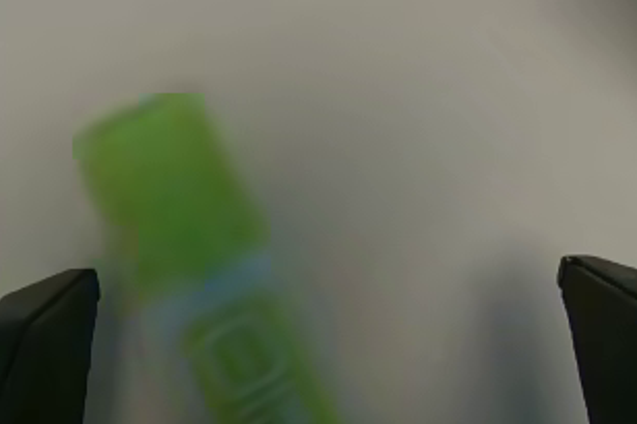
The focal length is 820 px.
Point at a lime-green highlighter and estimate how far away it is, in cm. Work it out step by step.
Position in the image: (176, 207)
Edge pixels: (177, 391), (300, 338)
Span in the image = √((300 − 177)² + (391 − 338)²) = 134 px
Actual span ≈ 2.3 cm
Distance = focal length × actual span ÷ span in the image = 820 × 2.3 ÷ 134 = 14.1 cm
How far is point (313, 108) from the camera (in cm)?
15.3
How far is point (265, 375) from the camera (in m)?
0.131
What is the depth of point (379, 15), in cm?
15.7
